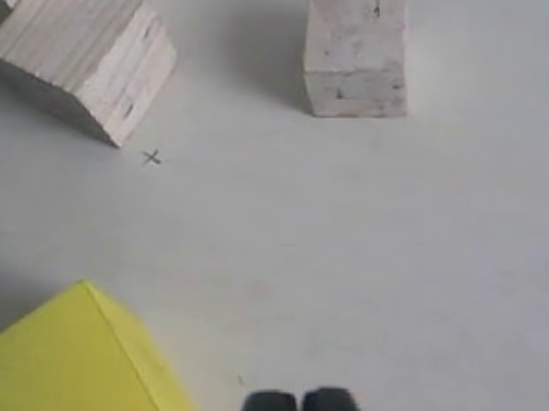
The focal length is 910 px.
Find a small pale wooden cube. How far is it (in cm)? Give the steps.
Pixel: (354, 52)
Endpoints: (304, 49), (404, 49)
Size in pixels = 404 - 304 = 100 px
Physical size ≈ 3.8 cm
Distance from the camera = focal length · physical size / size in pixels = 910 · 3.8 / 100 = 34.6 cm
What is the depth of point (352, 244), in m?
0.36
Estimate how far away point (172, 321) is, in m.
0.36
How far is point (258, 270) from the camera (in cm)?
36.6
